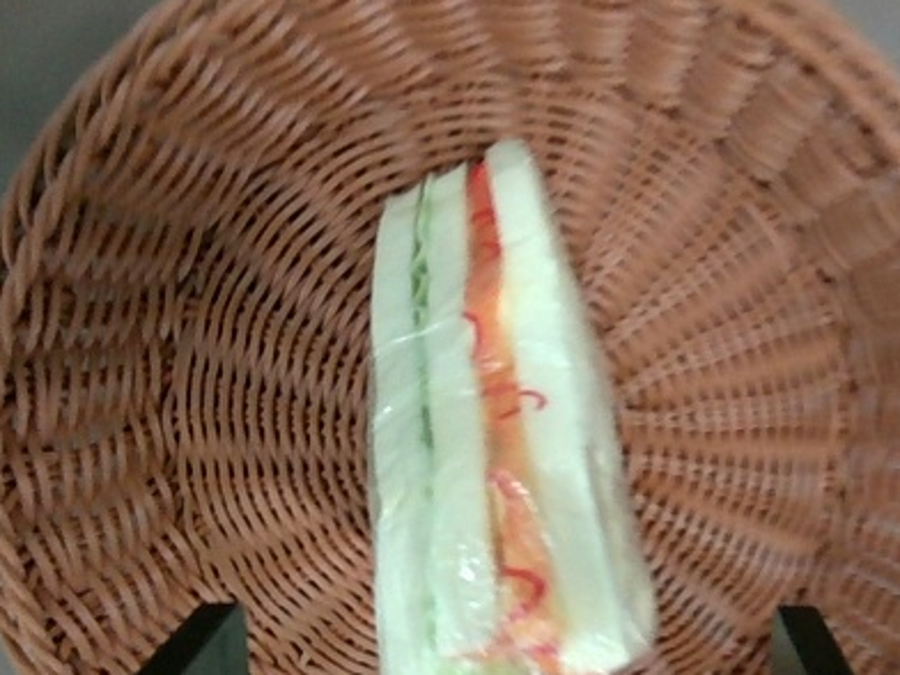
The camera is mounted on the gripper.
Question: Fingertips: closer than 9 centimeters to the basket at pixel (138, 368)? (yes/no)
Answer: no

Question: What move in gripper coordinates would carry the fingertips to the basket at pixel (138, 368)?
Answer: left: 12.4 centimeters, up: 2.3 centimeters and forward: 11.6 centimeters

